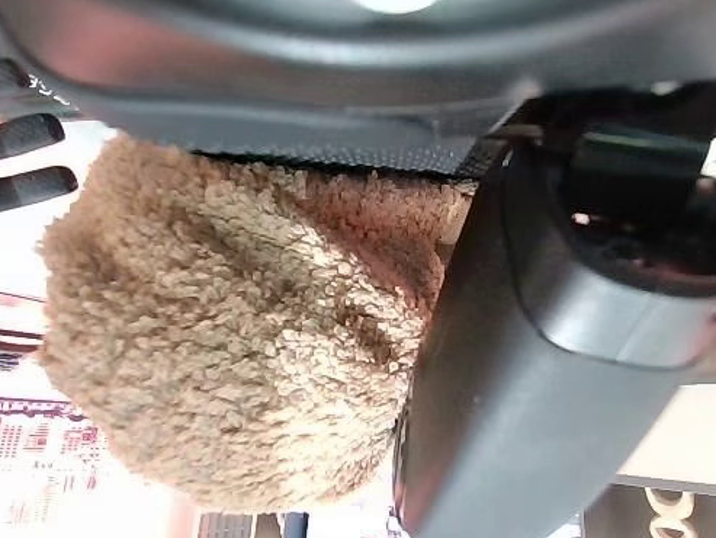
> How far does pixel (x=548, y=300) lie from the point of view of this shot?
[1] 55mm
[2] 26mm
1
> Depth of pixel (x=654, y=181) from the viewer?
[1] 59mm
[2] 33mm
1
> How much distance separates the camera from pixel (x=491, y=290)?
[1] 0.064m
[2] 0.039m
1
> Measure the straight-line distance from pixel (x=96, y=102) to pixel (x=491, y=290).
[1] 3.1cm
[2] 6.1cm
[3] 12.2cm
2
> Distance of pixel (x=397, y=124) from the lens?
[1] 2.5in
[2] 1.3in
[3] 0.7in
1
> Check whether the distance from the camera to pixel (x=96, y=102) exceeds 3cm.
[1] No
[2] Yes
2
